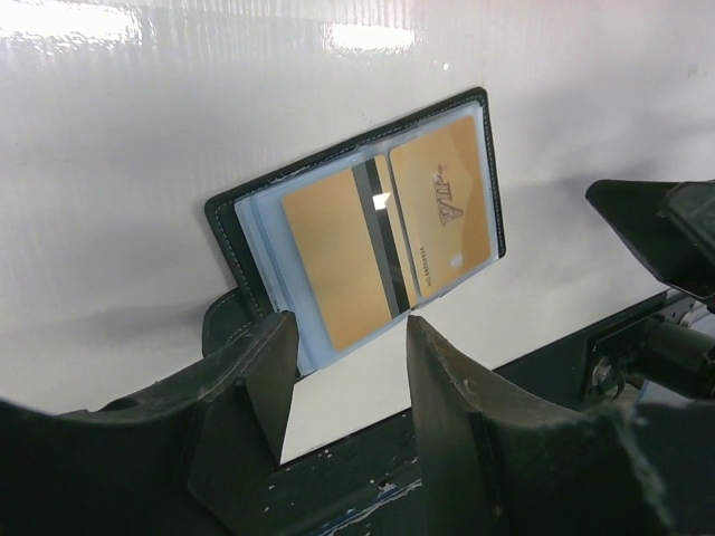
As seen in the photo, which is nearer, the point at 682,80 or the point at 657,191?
the point at 657,191

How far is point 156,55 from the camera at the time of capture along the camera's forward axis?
0.151 meters

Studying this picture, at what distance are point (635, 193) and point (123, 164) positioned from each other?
0.267 metres

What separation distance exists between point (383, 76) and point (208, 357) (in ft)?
0.507

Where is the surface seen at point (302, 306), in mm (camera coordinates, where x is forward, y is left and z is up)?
(203, 28, -16)

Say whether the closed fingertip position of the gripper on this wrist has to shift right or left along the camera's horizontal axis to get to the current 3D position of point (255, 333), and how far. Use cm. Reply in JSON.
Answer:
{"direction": "left", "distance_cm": 2.4}

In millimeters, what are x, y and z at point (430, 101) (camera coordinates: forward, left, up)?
(218, -34, 86)

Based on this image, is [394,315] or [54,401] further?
[394,315]

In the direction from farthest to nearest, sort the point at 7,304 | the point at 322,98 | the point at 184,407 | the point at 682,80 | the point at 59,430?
1. the point at 682,80
2. the point at 322,98
3. the point at 7,304
4. the point at 184,407
5. the point at 59,430

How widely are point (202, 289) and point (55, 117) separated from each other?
0.080 meters

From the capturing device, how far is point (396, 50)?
0.199 meters

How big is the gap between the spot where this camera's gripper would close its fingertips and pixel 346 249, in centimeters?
6.3

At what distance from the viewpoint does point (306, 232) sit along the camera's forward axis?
0.192m

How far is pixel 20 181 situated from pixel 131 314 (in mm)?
59

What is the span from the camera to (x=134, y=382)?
0.594 ft

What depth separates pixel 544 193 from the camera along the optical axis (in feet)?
0.945

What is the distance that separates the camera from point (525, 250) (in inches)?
11.64

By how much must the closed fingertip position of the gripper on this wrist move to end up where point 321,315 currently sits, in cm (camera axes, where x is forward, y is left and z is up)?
(6.1, 1.5, -0.5)

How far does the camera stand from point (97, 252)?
159 millimetres

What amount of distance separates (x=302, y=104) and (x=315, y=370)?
0.126 meters

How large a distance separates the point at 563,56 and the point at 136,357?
0.281 m

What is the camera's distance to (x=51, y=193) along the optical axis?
14.7 centimetres

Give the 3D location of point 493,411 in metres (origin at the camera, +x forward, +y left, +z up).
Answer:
(0.069, -0.021, -0.022)

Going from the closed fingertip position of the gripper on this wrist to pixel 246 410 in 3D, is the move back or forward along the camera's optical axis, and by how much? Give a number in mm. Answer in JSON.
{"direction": "back", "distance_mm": 61}

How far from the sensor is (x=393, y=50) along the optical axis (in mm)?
199

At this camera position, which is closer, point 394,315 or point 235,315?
point 235,315

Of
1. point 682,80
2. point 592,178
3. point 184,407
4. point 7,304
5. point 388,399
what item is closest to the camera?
point 184,407
